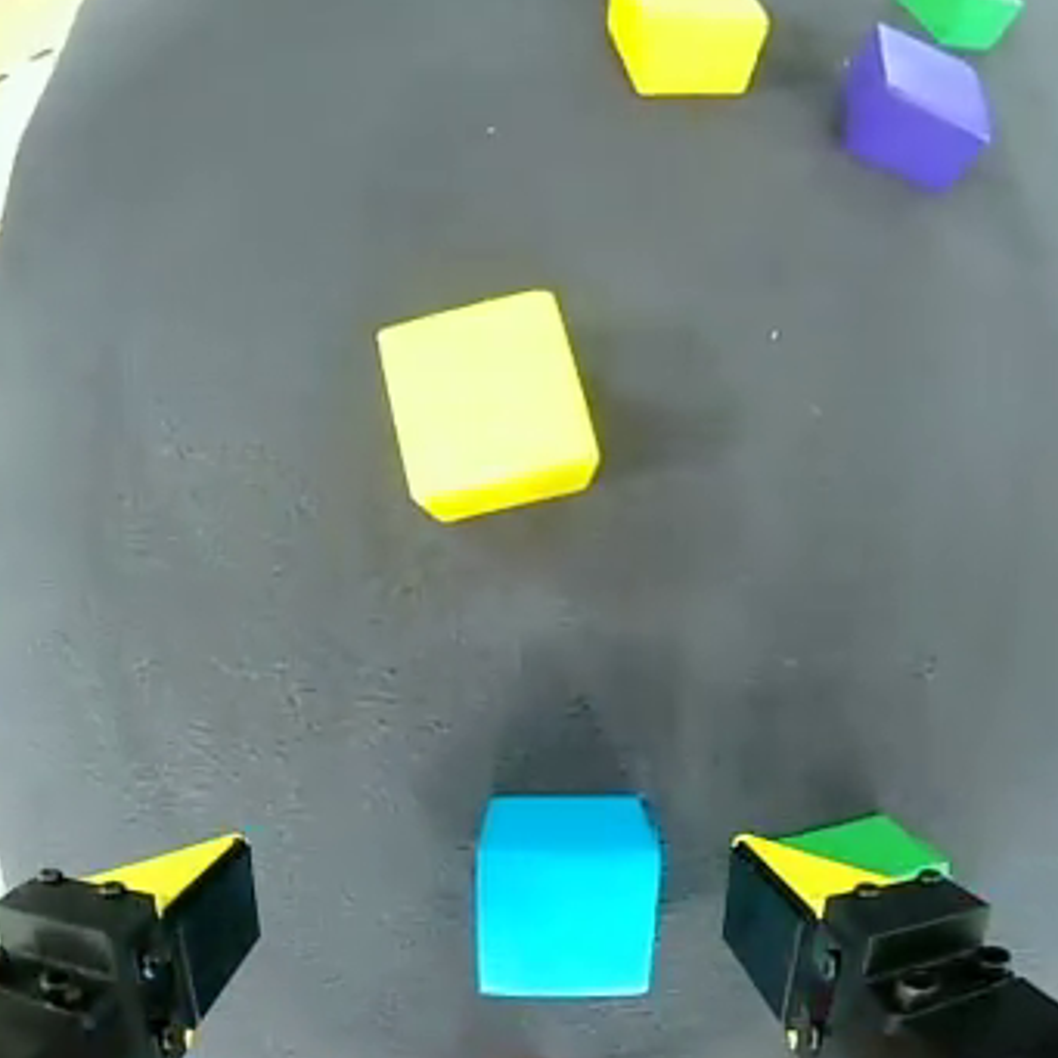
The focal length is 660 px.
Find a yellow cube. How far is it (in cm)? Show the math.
Position in the image: (488, 407)
Opposite edges: (395, 430), (578, 385)
Apparent span = sqrt((578 - 395)^2 + (430 - 385)^2) = 188 px
Actual span ≈ 2.8 cm
Distance from the camera = focal length * actual span / apparent span = 660 * 2.8 / 188 = 9.8 cm
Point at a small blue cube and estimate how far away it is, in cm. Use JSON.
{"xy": [572, 864], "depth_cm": 9.6}
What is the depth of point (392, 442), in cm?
12.7
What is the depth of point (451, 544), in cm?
12.7
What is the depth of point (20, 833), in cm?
13.7
